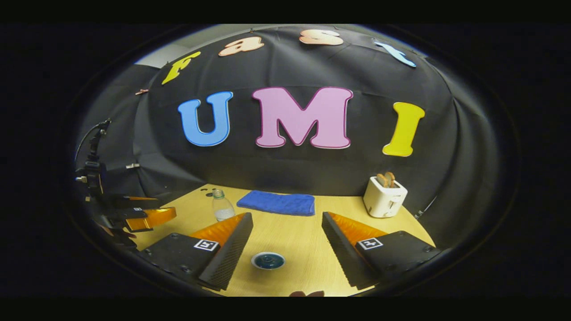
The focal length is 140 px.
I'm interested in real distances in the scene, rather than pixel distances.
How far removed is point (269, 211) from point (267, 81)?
62.0 centimetres

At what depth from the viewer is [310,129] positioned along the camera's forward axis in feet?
1.57

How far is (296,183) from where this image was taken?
625mm

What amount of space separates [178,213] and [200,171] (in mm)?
312

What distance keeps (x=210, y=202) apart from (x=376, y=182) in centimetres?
81.8

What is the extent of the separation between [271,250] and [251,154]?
446 millimetres

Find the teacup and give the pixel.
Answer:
(267, 260)

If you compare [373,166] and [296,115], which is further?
[373,166]

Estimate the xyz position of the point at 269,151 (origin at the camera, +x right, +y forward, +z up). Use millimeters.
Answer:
(-69, 558, 94)

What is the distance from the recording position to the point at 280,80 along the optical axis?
39.5 cm

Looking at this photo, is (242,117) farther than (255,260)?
Yes

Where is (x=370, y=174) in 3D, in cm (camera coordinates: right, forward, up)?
(39.6, 53.9, -2.0)

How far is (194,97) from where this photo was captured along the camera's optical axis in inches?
17.51

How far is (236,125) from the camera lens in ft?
1.68

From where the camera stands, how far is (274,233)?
0.44m

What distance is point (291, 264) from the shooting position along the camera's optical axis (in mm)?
291

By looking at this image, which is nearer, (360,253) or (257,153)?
(360,253)

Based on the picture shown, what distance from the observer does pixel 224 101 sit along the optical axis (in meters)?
0.46
